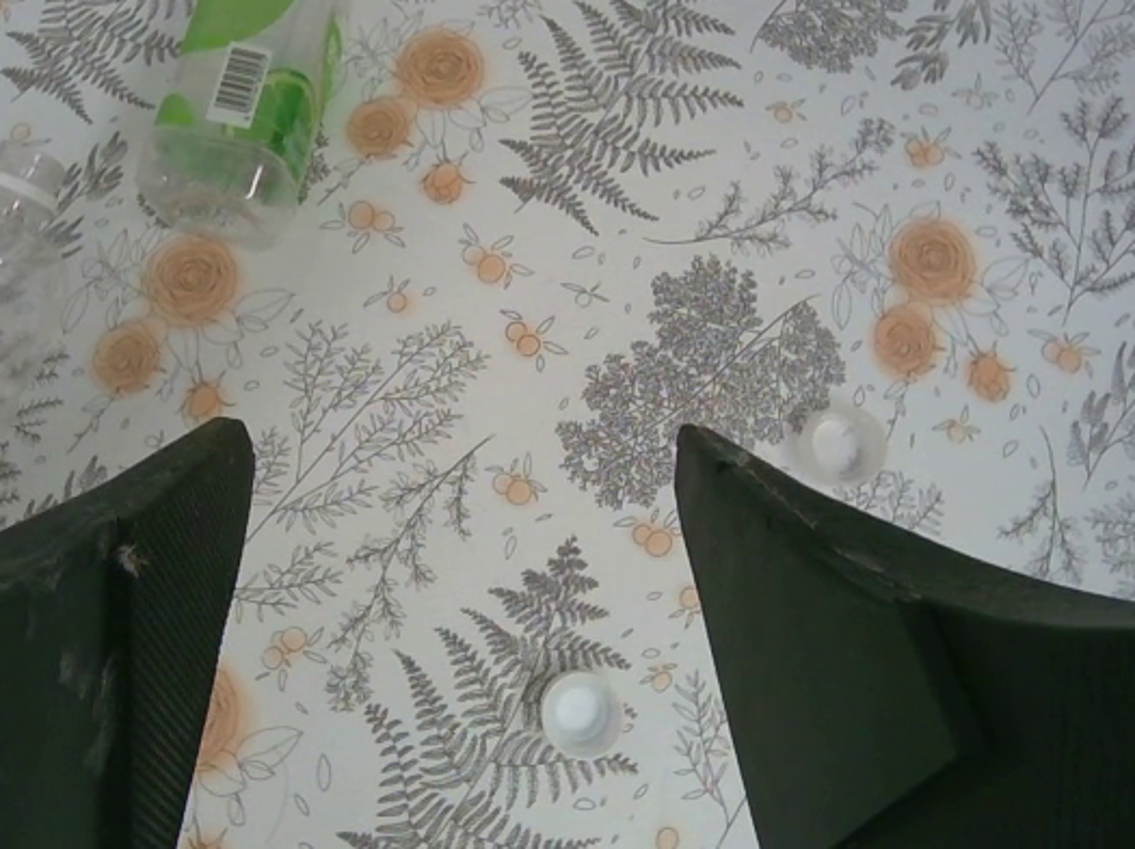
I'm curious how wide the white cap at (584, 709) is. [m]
0.030 metres
